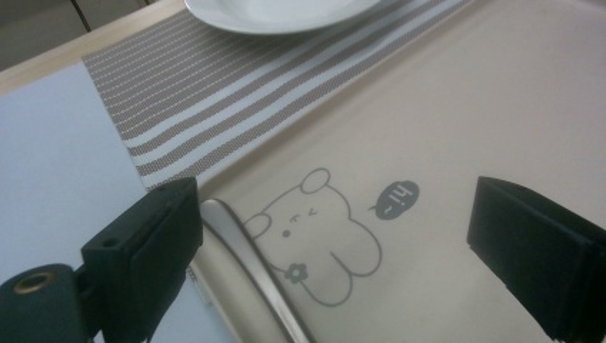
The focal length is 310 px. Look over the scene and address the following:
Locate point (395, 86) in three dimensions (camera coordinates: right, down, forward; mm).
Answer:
(70, -65, 236)

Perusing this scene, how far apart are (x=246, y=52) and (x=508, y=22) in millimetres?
229

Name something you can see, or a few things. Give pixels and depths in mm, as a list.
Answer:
- slim silver utensil handle [239, 250]: 179 mm

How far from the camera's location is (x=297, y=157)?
209 millimetres

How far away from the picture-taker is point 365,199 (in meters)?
0.188

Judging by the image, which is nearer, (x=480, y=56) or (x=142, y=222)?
(x=142, y=222)

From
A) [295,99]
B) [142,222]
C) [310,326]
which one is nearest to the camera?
[142,222]

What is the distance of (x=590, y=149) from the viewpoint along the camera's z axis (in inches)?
7.51

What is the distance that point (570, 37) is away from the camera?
246mm

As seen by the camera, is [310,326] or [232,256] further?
[232,256]

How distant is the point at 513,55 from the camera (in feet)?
0.794

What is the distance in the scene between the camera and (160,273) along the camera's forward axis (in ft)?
0.235

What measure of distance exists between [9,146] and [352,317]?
0.984 ft

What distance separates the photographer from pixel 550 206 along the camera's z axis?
73 mm

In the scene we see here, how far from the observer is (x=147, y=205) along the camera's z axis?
0.252 feet

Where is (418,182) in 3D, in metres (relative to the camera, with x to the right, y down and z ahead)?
(0.071, 0.006, 0.191)

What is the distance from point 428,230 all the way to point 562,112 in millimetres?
133

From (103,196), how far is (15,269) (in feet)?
0.208
